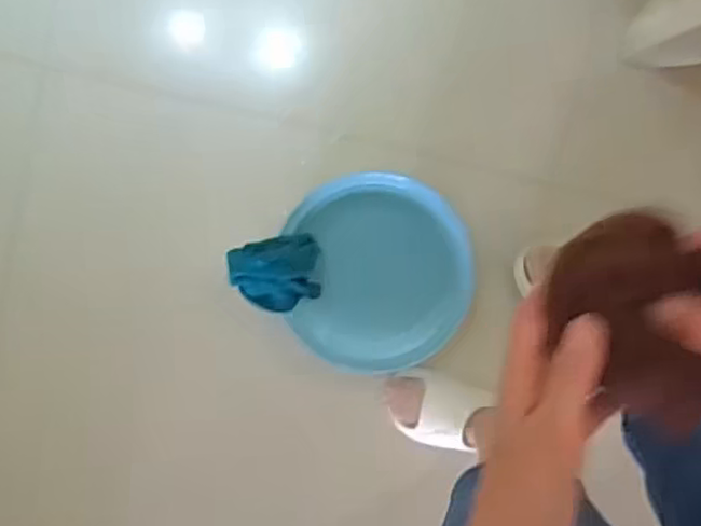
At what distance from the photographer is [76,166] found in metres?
1.286

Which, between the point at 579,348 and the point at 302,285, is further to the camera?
the point at 302,285

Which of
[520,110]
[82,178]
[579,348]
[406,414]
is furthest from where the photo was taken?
[82,178]

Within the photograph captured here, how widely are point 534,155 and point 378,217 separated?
237 mm

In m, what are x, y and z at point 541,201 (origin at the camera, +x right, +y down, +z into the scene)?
(0.273, -0.088, 1.052)

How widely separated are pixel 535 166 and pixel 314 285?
1.176 feet

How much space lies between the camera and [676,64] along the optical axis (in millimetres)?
1037

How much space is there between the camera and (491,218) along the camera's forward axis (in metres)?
1.063

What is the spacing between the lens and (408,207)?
1.048 meters

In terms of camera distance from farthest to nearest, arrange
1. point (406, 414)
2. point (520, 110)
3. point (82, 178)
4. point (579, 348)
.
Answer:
point (82, 178) > point (406, 414) > point (520, 110) > point (579, 348)

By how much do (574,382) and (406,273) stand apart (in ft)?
2.269

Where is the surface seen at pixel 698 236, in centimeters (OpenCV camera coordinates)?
(18.6, -1.4, 39.5)

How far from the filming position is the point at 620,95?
1023 mm

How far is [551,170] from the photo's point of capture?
3.429 feet

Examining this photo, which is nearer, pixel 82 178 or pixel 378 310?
pixel 378 310

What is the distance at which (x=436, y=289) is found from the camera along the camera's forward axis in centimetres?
103.5

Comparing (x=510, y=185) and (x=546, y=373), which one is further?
(x=510, y=185)

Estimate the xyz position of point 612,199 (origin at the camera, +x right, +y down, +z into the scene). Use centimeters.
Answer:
(37.4, -9.0, 105.3)

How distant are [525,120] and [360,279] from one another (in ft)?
1.056

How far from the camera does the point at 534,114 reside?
1.028 meters

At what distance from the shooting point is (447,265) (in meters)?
1.032

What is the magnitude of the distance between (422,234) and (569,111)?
0.267m

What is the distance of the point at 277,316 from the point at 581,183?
473 mm
